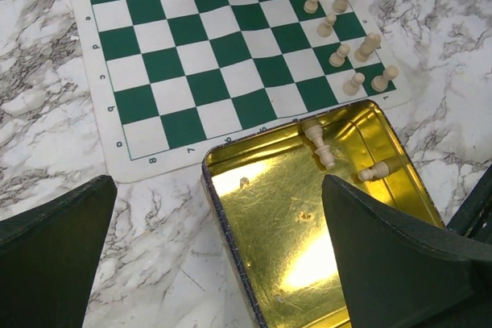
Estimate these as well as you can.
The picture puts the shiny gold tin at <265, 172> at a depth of 33.2 centimetres.
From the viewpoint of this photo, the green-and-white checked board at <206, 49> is 37.6 centimetres away.
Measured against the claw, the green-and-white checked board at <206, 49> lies left.
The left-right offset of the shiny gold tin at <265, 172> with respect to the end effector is 3.8 centimetres to the right.
